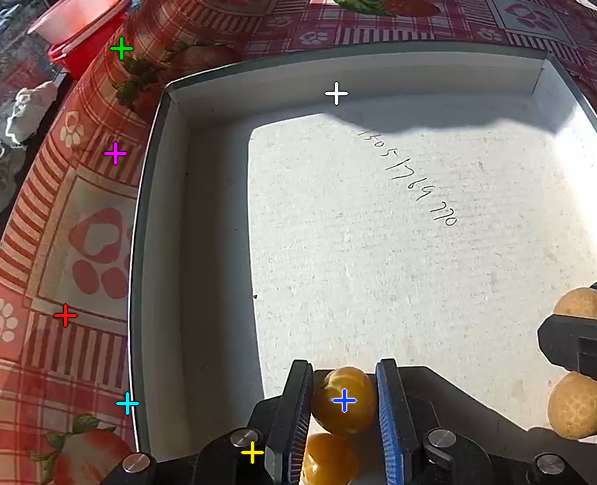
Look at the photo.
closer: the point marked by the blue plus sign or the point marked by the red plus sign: The point marked by the blue plus sign
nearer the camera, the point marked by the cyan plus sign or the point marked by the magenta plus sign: The point marked by the cyan plus sign
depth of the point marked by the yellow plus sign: 7 cm
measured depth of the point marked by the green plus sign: 17 cm
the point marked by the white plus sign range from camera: 18 cm
